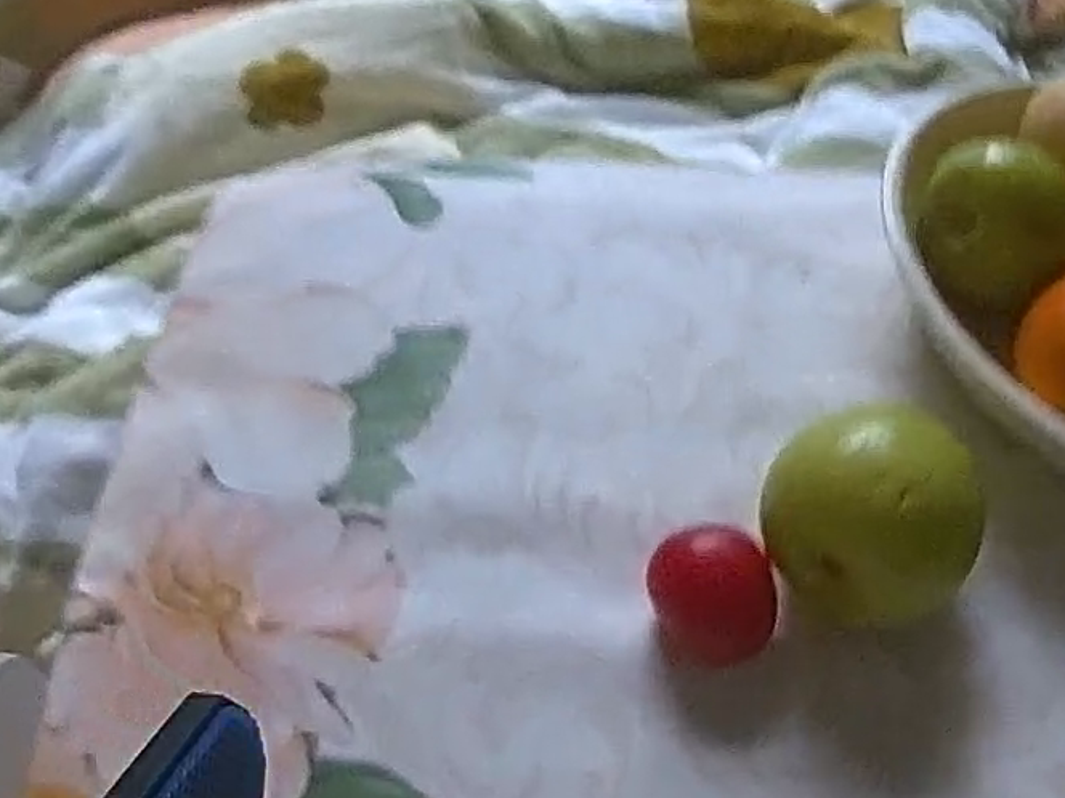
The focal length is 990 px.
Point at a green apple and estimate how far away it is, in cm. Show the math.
Pixel: (874, 505)
Endpoints: (767, 548), (981, 484)
Apparent size = √((981 − 767)² + (548 − 484)²) = 223 px
Physical size ≈ 5.2 cm
Distance = focal length × physical size ÷ apparent size = 990 × 5.2 ÷ 223 = 23.1 cm
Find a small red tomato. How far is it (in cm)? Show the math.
Pixel: (714, 598)
Endpoints: (696, 526), (731, 664)
Apparent size = √((731 − 696)² + (664 − 526)²) = 142 px
Physical size ≈ 3.4 cm
Distance = focal length × physical size ÷ apparent size = 990 × 3.4 ÷ 142 = 23.7 cm
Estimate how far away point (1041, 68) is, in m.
0.768
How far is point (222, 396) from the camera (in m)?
0.276
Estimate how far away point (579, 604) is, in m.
0.246
